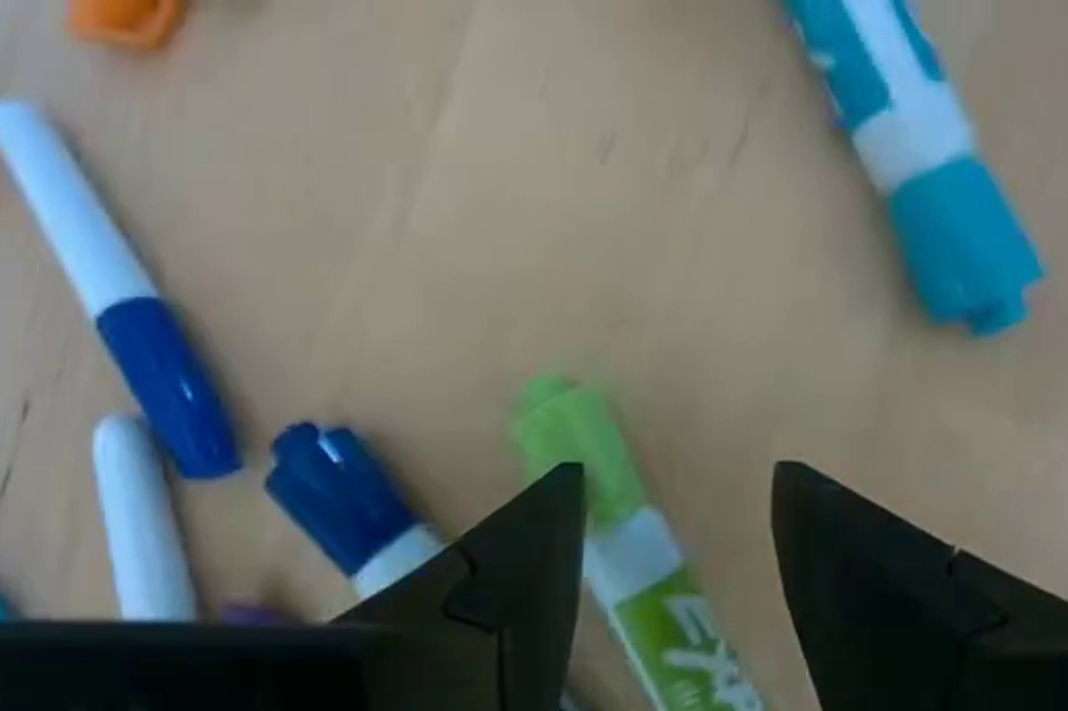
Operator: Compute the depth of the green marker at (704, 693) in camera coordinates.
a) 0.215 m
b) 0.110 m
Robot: b) 0.110 m
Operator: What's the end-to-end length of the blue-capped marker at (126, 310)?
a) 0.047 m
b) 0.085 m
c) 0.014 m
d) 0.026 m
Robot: b) 0.085 m
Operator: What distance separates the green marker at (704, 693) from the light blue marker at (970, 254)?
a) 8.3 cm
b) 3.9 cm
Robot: a) 8.3 cm
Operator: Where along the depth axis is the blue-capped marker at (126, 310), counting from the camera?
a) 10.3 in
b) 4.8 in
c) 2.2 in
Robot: b) 4.8 in
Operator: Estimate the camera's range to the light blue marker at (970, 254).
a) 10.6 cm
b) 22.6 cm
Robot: a) 10.6 cm
